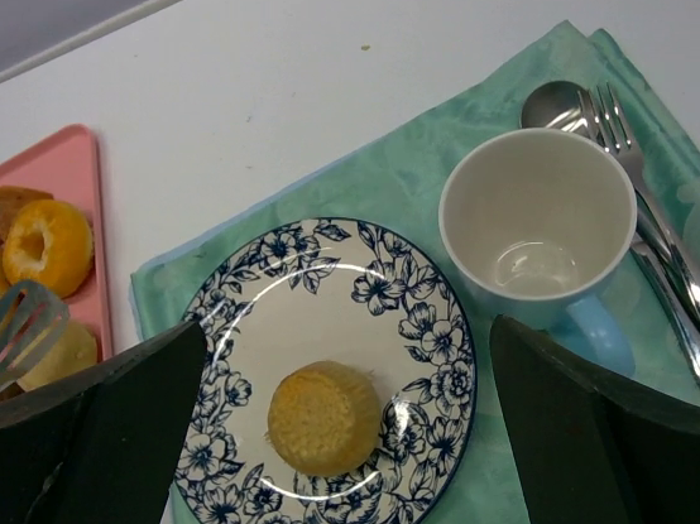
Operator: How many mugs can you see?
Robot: One mug
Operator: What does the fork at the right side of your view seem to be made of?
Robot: Shiny metal
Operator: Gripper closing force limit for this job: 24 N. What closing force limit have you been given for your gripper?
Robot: My gripper's closing force limit is 24 N.
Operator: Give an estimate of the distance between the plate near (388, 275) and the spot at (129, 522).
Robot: 23.6 cm
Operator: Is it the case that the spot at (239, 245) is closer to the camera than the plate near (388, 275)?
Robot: no
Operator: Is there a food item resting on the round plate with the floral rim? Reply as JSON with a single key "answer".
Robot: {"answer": "yes"}
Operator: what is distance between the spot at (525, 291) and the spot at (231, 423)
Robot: 20.8 cm
